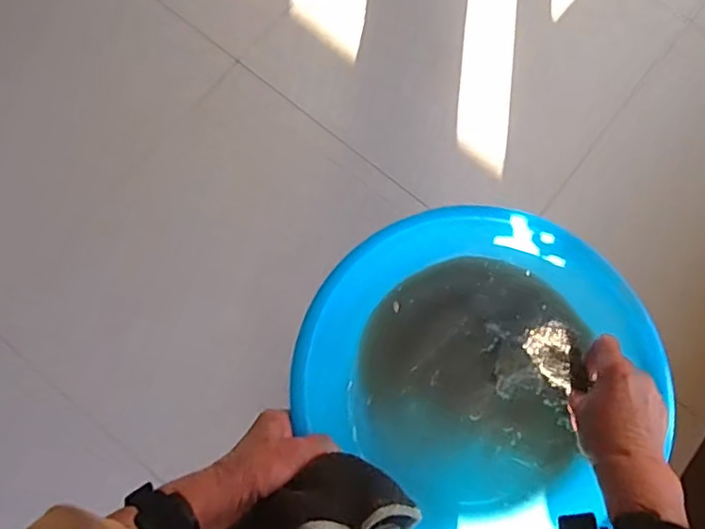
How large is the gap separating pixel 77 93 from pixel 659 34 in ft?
4.94

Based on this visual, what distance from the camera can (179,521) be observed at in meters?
0.49

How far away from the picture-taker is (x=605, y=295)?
2.128 feet

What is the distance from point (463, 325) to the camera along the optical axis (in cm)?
72.1

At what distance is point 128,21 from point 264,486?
142.9 centimetres

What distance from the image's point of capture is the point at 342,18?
1560 mm

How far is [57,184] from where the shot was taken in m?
1.69

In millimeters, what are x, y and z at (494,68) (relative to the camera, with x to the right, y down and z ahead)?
(366, -502, 1481)

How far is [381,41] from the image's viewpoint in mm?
1539

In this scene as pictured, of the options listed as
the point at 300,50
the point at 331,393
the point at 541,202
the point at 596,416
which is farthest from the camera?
the point at 300,50

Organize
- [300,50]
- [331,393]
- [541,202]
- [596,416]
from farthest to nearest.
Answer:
[300,50]
[541,202]
[331,393]
[596,416]

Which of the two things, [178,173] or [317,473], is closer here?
[317,473]

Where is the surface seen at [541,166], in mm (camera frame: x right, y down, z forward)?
(462, -239, 1402)

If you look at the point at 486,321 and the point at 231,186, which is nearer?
the point at 486,321

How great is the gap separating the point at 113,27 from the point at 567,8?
3.836ft

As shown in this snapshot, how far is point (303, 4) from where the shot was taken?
1569 mm

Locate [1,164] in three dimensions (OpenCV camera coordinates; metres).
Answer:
(-0.893, -0.263, 1.694)

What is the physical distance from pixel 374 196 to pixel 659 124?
2.674 feet

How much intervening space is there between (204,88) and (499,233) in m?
1.14

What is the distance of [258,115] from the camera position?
1585mm

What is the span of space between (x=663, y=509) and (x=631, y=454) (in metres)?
0.05

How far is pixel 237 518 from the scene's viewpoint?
20.29 inches

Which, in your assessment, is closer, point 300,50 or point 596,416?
point 596,416
